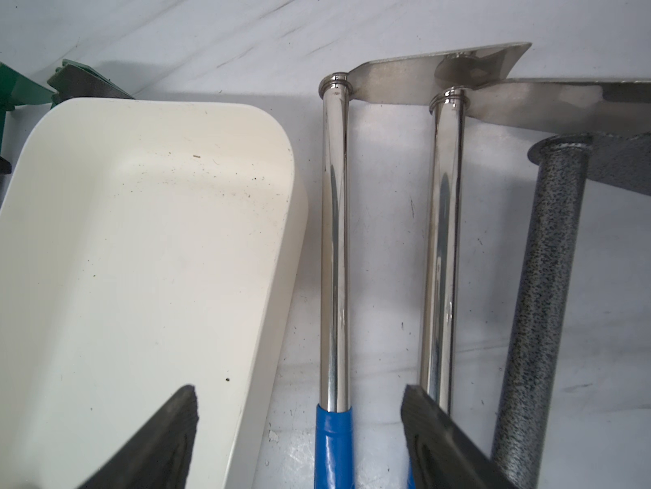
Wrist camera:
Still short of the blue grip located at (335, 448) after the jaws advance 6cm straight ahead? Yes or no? no
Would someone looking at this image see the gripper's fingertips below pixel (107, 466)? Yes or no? no
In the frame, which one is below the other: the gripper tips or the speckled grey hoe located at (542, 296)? the gripper tips
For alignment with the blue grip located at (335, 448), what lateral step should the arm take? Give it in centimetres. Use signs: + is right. 2.2
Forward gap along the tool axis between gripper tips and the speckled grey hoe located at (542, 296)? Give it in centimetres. 6.8
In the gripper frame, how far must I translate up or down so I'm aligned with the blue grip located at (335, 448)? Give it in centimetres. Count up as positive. -10.8
